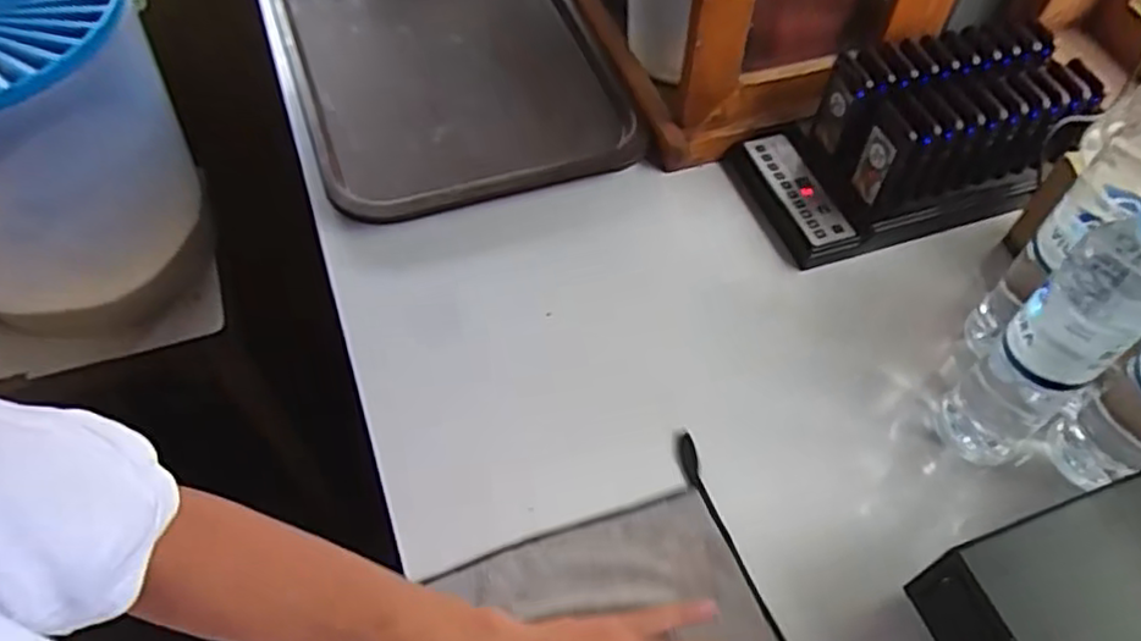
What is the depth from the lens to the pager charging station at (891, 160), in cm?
68.8
